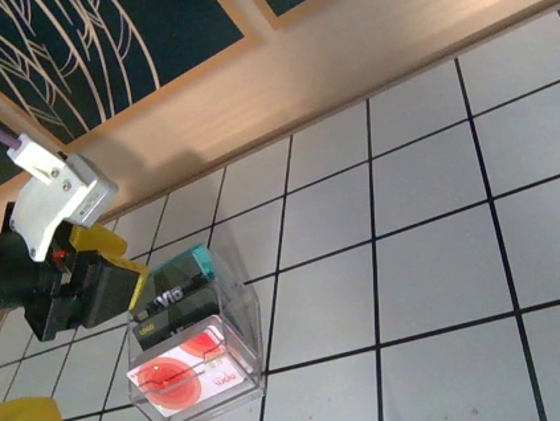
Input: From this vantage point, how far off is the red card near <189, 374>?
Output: Approximately 41.8 cm.
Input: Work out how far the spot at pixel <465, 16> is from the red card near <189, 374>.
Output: Looks like 43.7 cm.
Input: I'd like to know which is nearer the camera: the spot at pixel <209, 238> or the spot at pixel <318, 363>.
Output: The spot at pixel <318, 363>, I think.
